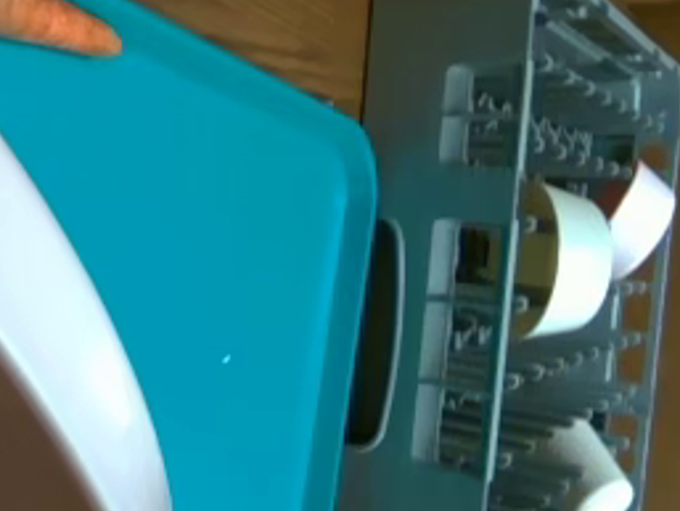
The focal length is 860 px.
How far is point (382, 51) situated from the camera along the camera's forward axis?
1.872 feet

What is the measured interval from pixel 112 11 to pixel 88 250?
0.333 feet

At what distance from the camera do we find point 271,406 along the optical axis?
50.9 centimetres

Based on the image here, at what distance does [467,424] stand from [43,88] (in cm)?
34.0

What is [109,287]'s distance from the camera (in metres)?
0.38

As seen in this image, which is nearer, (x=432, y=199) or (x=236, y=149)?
(x=236, y=149)

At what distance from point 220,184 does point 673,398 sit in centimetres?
85.9

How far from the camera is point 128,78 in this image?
37.4 centimetres

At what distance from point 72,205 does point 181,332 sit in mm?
101

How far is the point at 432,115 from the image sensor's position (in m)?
0.56

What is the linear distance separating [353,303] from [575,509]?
0.34m

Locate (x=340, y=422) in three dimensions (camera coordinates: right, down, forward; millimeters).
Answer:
(-3, 106, 557)

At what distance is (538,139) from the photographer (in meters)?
0.59

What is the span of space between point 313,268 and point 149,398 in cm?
15.7

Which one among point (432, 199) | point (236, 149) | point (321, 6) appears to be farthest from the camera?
point (432, 199)

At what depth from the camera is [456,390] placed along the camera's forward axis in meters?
0.56

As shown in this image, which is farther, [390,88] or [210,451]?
[390,88]

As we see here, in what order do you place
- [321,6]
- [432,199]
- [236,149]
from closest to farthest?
1. [236,149]
2. [321,6]
3. [432,199]

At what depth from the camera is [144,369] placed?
15.88 inches

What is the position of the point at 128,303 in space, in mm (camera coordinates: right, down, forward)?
(-98, 22, 389)

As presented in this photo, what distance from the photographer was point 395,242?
22.41 inches

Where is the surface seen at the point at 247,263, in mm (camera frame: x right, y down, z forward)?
(-52, 4, 472)
